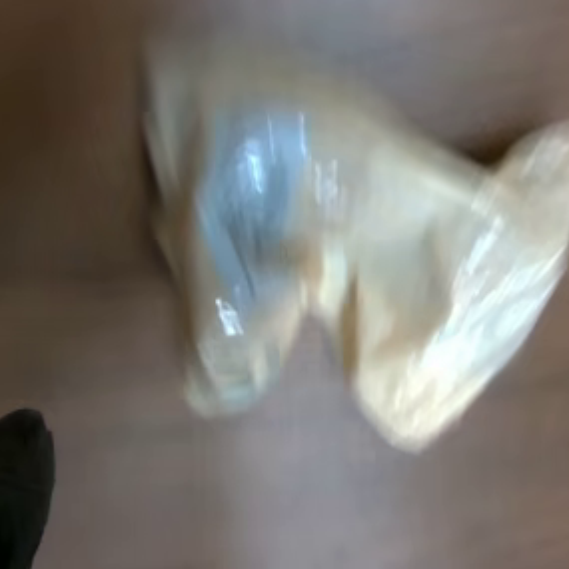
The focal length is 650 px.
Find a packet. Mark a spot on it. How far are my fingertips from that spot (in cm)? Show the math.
Where the fingertips would meet: pixel (339, 447), depth ≈ 9.5 cm
Packet: pixel (344, 266), depth ≈ 26.1 cm
Forward = object depth − fingertip depth = 26.1 − 9.5 = 16.6 cm
Right of the fingertips ≈ 0.0 cm
Down from the fingertips ≈ -1.4 cm
Distance = √(forward² + right² + down²) = √(16.6² + 0.0² + (-1.4)²) = 16.7 cm
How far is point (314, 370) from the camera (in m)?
0.317
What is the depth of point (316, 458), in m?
0.330
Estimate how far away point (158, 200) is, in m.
0.282
